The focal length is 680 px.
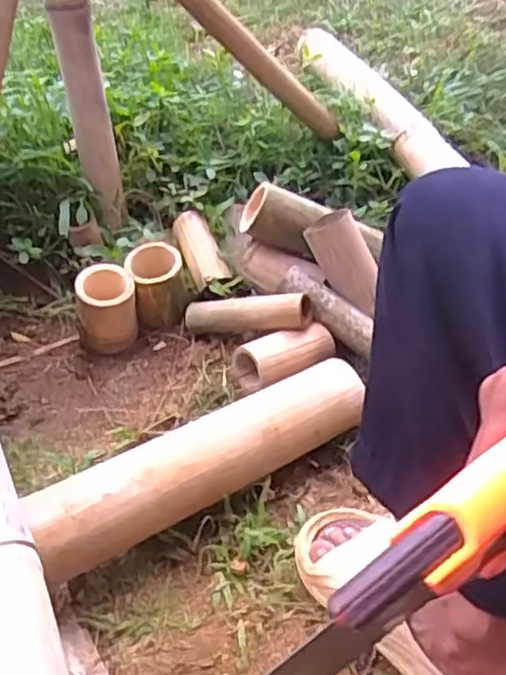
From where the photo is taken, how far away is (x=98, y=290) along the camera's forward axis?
0.89 m

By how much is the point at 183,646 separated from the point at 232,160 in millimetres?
722

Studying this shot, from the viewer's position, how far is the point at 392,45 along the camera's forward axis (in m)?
1.33

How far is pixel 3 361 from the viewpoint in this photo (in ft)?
3.05

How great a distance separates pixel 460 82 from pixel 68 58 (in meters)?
0.74

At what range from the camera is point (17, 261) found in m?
1.02

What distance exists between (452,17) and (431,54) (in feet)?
0.61

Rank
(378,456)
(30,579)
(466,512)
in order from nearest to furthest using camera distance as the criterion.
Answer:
(466,512)
(30,579)
(378,456)

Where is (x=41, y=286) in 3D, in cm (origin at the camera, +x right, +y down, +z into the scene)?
(-32.2, -7.7, 101.8)

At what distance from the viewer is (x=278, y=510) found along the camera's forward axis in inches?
30.53

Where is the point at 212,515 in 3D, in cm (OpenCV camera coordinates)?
(-4.4, 19.0, 73.4)

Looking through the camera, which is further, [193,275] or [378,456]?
[193,275]

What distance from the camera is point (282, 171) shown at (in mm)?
1097

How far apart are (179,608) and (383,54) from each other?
42.35 inches

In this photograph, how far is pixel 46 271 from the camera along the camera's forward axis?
1.01 meters

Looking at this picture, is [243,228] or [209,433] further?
[243,228]

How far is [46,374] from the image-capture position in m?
0.91

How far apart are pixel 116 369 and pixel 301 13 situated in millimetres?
939

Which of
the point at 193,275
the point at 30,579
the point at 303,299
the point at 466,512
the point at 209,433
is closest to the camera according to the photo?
the point at 466,512

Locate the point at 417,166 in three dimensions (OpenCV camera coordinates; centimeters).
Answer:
(26.1, -27.4, 109.8)

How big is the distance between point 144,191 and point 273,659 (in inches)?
27.61

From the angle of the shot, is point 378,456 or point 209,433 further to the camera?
point 209,433

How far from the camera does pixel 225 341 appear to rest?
3.042ft
